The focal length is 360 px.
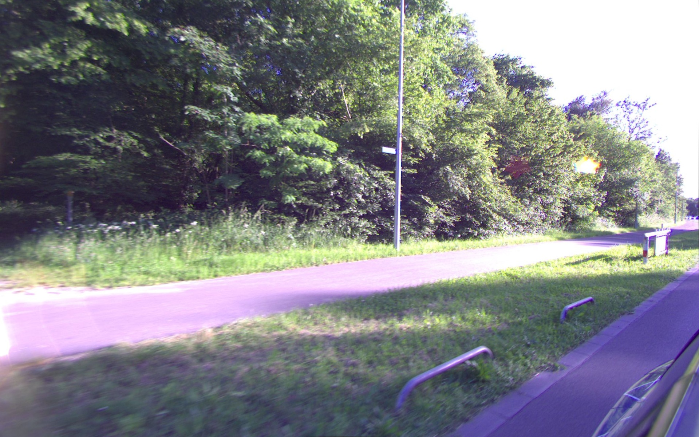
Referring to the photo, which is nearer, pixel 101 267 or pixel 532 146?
pixel 101 267

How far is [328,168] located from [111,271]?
233 inches

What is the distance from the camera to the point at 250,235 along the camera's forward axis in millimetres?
9575

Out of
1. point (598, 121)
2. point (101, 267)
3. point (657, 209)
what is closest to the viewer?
point (101, 267)

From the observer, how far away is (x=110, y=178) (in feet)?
37.8

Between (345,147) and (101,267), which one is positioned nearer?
(101,267)

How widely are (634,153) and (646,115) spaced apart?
20247 mm

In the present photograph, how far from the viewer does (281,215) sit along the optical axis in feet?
40.7

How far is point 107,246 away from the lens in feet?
28.1

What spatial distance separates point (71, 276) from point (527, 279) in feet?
30.2

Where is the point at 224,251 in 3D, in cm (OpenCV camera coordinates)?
(-302, 88, 907)

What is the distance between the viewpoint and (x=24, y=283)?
20.4ft

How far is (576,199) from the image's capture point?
25.3m

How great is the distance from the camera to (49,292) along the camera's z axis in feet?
19.3

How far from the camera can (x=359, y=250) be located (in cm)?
1036

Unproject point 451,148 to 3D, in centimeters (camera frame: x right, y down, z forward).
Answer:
(422, -251, 1429)

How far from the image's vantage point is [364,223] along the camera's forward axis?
1212 cm

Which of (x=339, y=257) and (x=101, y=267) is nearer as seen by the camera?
(x=101, y=267)

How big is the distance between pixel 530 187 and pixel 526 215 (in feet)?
4.83

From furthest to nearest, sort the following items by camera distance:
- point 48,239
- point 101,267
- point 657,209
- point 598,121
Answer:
point 657,209 → point 598,121 → point 48,239 → point 101,267

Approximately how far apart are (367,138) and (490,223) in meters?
6.69

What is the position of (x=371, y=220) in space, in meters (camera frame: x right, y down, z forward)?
(0.96, 0.22, 12.78)

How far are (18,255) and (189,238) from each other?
3.75m
